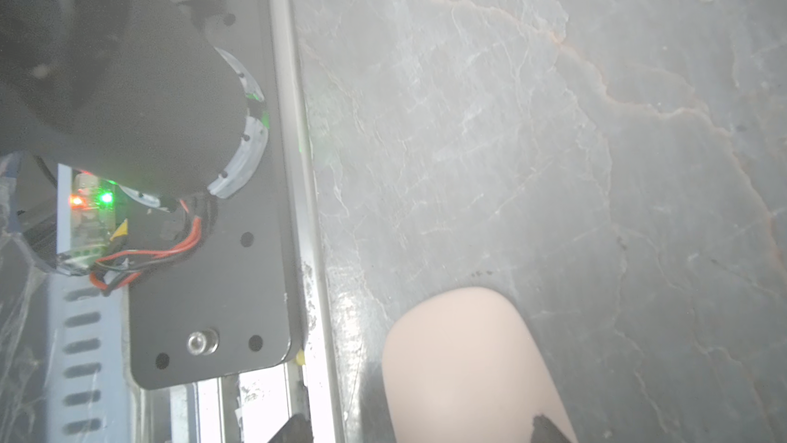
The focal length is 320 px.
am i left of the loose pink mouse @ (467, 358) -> yes
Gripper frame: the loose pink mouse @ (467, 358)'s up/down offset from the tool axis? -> Relative to where the jaws point in the wrist view, the loose pink mouse @ (467, 358) is 8 millimetres up.
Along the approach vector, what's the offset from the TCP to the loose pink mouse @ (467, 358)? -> Projected onto the approach axis, the distance from the fingertips to the loose pink mouse @ (467, 358) comes to 20 millimetres.
